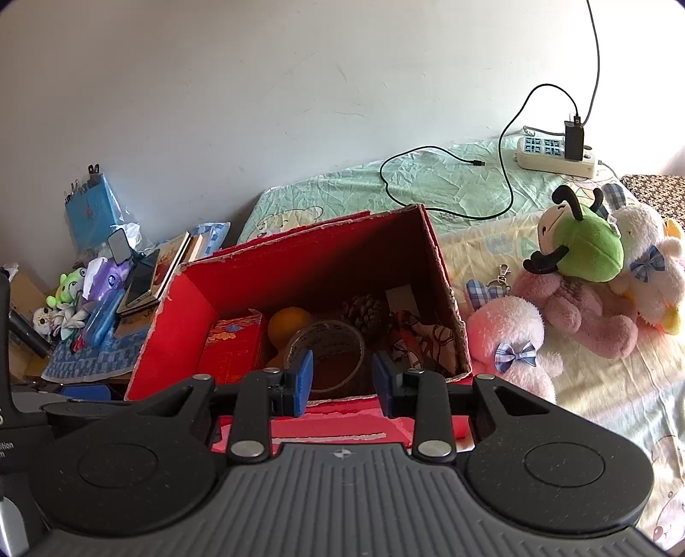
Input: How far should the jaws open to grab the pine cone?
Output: 1.8 in
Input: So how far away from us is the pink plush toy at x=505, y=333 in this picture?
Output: 9.7 in
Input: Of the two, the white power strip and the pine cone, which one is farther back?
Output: the white power strip
